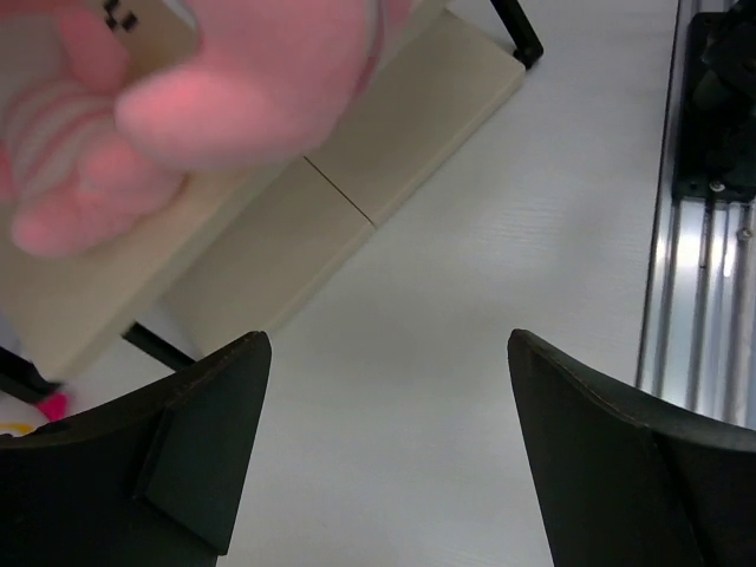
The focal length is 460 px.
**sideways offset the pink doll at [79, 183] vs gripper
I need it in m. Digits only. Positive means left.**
0.164

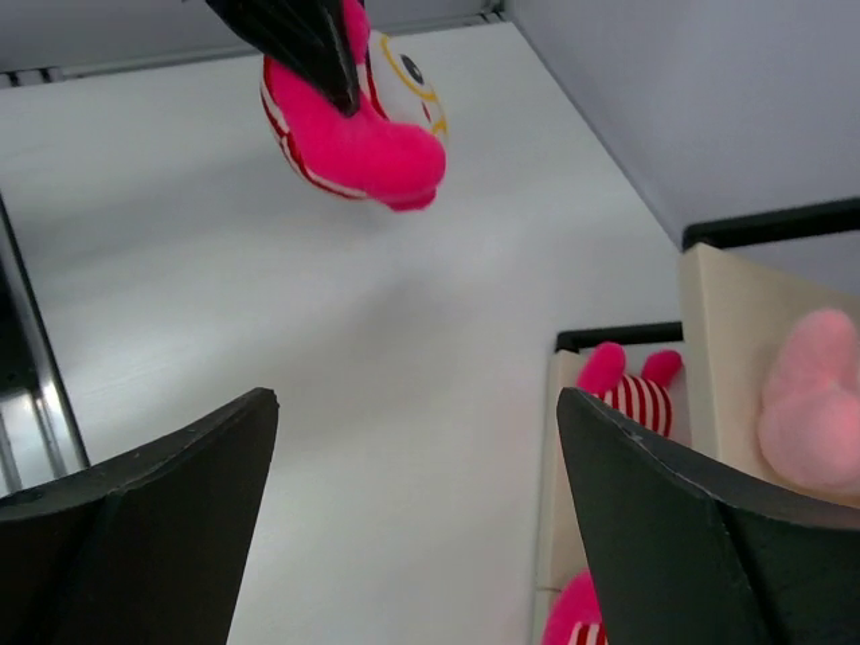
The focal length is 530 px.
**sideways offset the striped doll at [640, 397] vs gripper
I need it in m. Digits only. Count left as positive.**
-0.193

